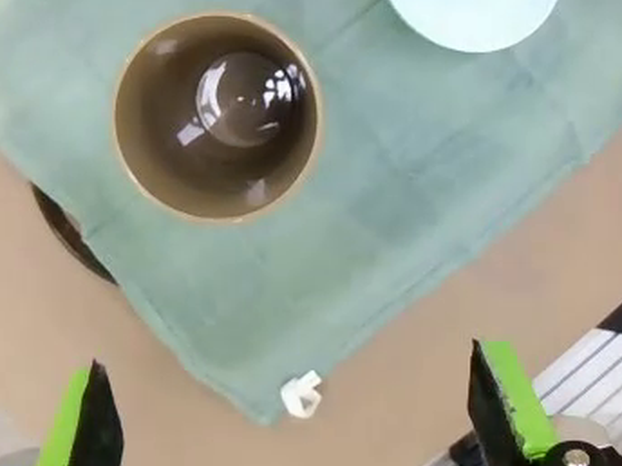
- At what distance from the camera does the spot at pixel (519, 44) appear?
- ~407 millimeters
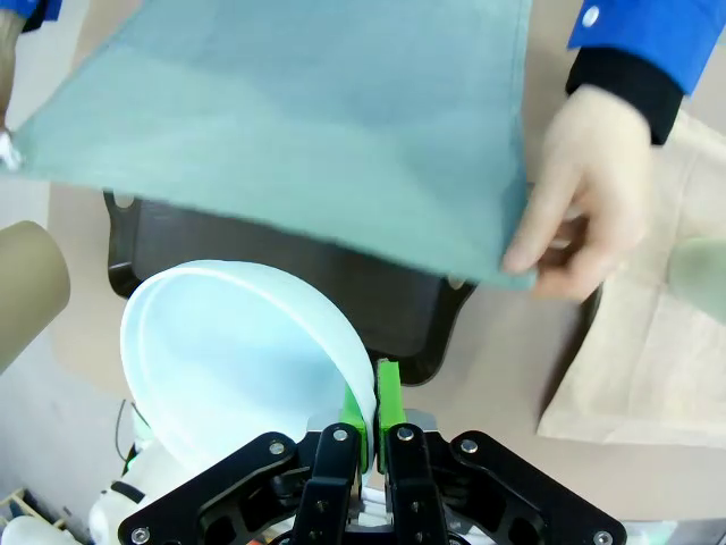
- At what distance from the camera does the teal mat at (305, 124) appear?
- ~323 millimeters
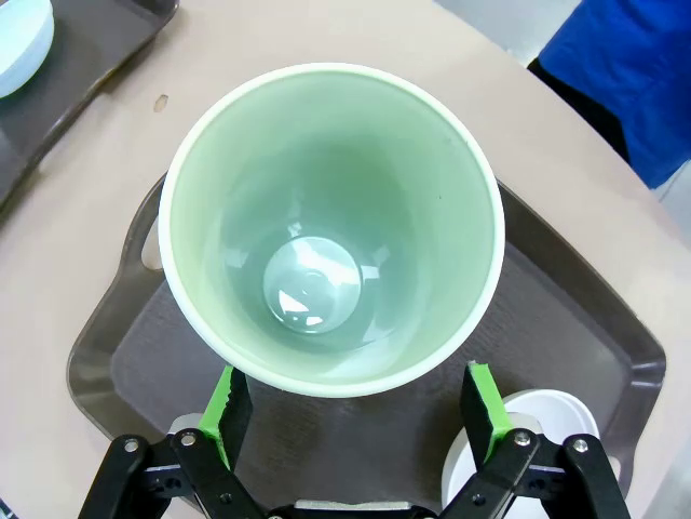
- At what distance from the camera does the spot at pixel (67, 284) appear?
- ~231 millimeters
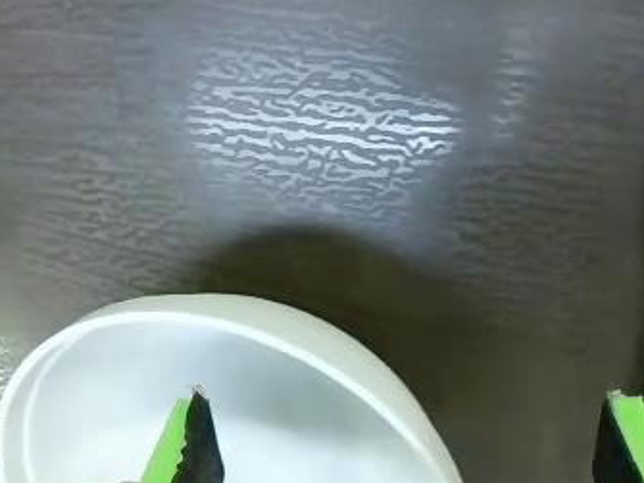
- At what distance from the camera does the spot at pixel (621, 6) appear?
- ~143 millimeters
